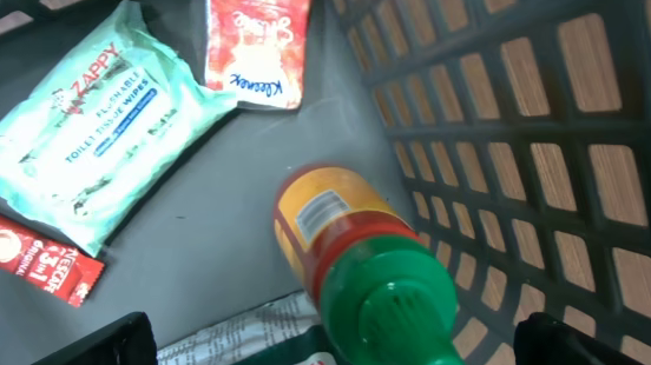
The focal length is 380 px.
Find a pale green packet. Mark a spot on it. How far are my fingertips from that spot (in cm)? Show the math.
Where the fingertips would meet: at (336, 332), depth ≈ 9.5 cm
Pale green packet: at (78, 150), depth ≈ 20.2 cm
Forward = object depth - fingertip depth = 20.2 - 9.5 = 10.7 cm
Right of the fingertips ≈ -13.9 cm
Down from the fingertips ≈ -5.9 cm
Straight-line distance = √(forward² + right² + down²) = √(10.7² + (-13.9)² + (-5.9)²) = 18.5 cm
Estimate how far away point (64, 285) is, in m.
0.228
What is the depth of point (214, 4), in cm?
19.7
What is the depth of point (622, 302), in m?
0.123
